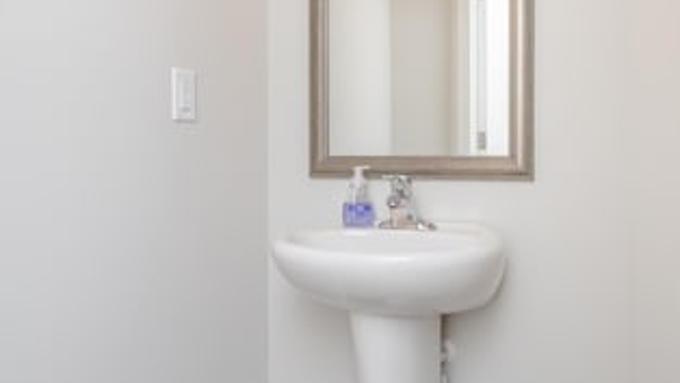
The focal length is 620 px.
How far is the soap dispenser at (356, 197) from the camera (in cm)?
155.5
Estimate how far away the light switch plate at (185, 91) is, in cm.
137.8
